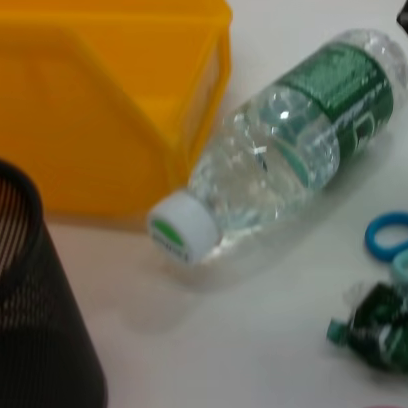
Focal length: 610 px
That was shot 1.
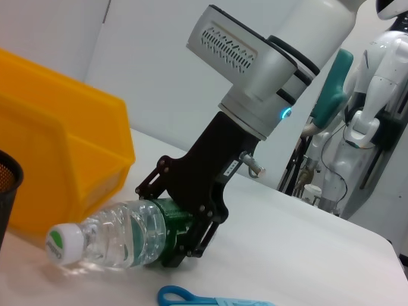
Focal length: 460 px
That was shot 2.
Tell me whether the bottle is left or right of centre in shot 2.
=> left
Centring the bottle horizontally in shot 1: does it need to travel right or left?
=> left
